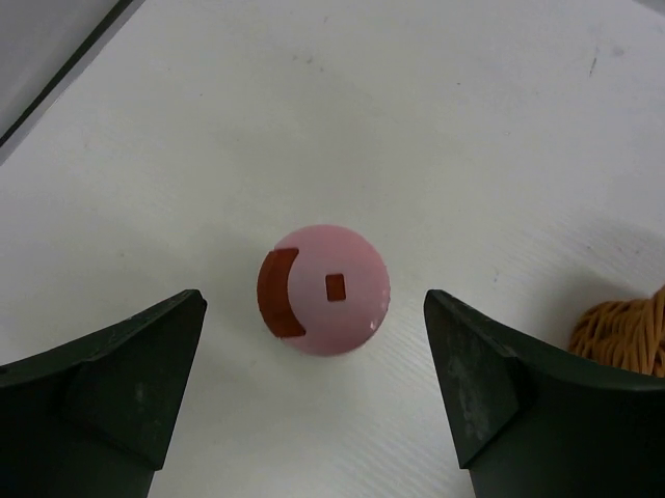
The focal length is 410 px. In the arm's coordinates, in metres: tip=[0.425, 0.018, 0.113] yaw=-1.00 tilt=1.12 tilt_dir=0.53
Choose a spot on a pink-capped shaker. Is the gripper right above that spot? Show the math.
Pink-capped shaker: at (324, 292)
Where the gripper would land: (311, 299)
Offset right in the image ≈ 0.004 m
Offset up in the image ≈ 0.001 m
Image right, in the arm's axes = (cos(yaw), sin(yaw)) = (cos(-1.00), sin(-1.00)) = (0.540, -0.841)
Image up, in the arm's axes = (-sin(yaw), cos(yaw)) = (0.841, 0.540)
Move = offset right × image right + offset up × image up = 0.004 × (0.540, -0.841) + 0.001 × (0.841, 0.540) = (0.003, -0.003) m
Goal = tip + move = (0.425, 0.018) + (0.003, -0.003) = (0.428, 0.015) m
Distance to move = √(0.003² + (-0.003)²) = 0.004 m
Lined up (within 0.02 m)? 0.004 < 0.02, so yes
